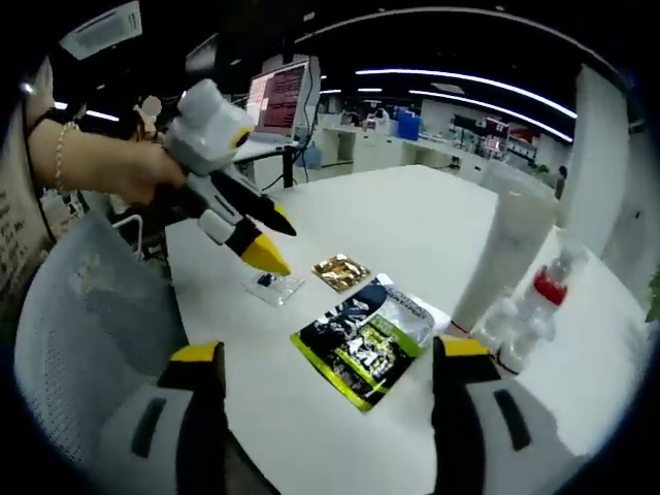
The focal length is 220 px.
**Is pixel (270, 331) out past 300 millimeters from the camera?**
no

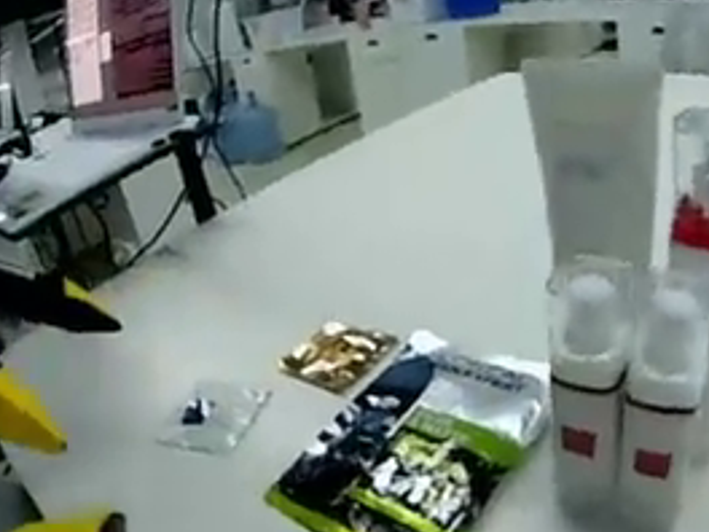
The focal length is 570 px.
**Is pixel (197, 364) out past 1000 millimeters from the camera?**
no

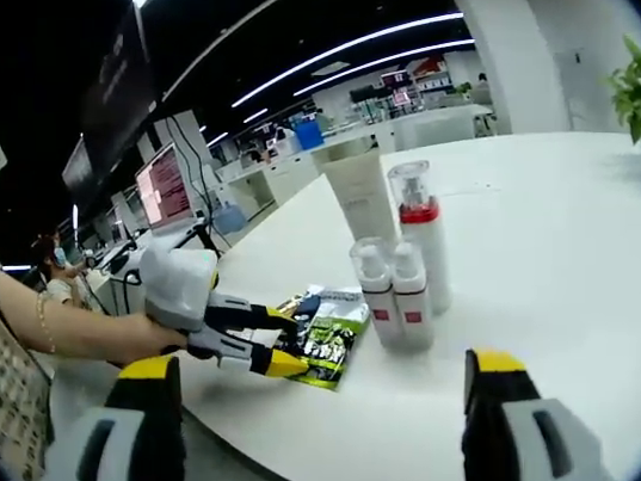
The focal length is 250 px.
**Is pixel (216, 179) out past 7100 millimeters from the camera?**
no

